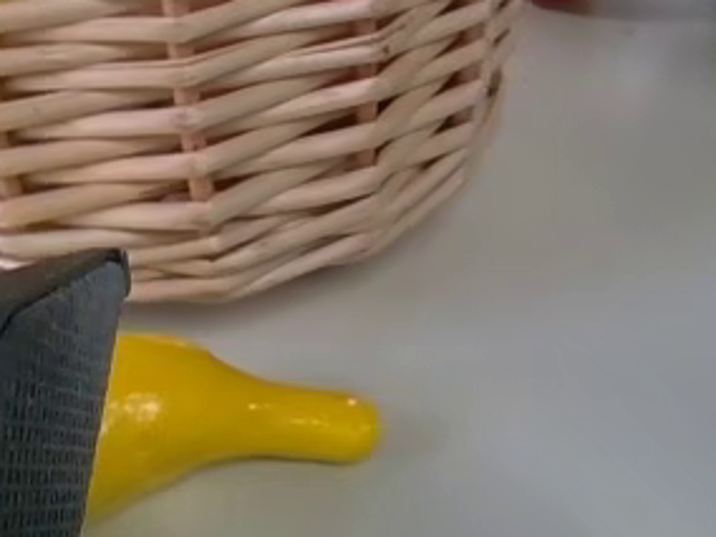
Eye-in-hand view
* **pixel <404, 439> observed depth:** 20 cm.
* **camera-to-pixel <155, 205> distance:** 19 cm.
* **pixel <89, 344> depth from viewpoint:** 10 cm.
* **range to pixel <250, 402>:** 18 cm.
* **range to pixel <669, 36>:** 35 cm.
